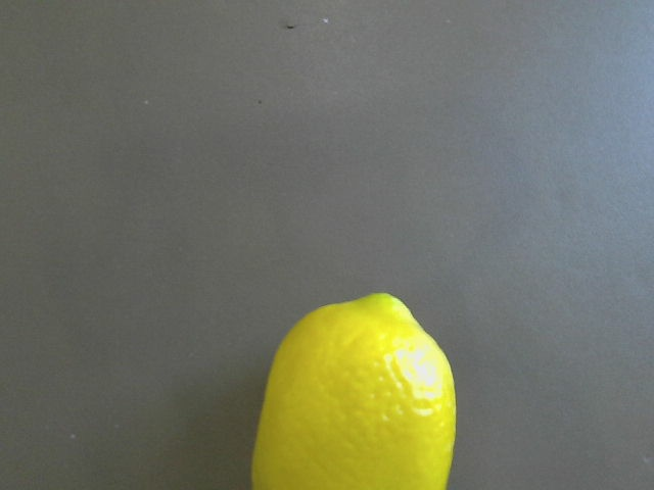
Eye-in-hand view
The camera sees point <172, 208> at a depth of 7.9 in.
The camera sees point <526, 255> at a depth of 7.9 in.
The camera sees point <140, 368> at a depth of 7.5 in.
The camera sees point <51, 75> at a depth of 8.3 in.
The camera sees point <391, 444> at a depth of 5.0 in.
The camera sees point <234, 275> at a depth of 7.7 in.
